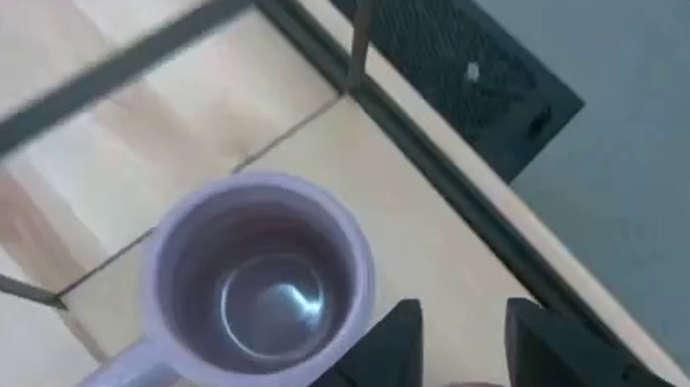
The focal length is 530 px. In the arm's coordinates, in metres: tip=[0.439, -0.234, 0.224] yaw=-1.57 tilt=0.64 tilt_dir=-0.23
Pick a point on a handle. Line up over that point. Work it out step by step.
Handle: at (133, 378)
Going straight down, the gripper lands at: (366, 354)
Error right in the picture: about -0.093 m
Error up in the picture: about -0.013 m
Picture right, in the arm's axes = (cos(yaw), sin(yaw)) = (cos(-1.57), sin(-1.57)) = (0.001, -1.000)
Picture up, in the arm's axes = (-sin(yaw), cos(yaw)) = (1.000, 0.001)
Move = error right * picture right + error up * picture up = -0.093 * (0.001, -1.000) + (-0.013) * (1.000, 0.001) = (-0.013, 0.093) m
New position = tip + move = (0.439, -0.234) + (-0.013, 0.093) = (0.426, -0.141) m
Distance to move = sqrt((-0.013)^2 + 0.093^2) = 0.094 m
Lined up already (within 0.02 m)? 0.094 >= 0.02, so no
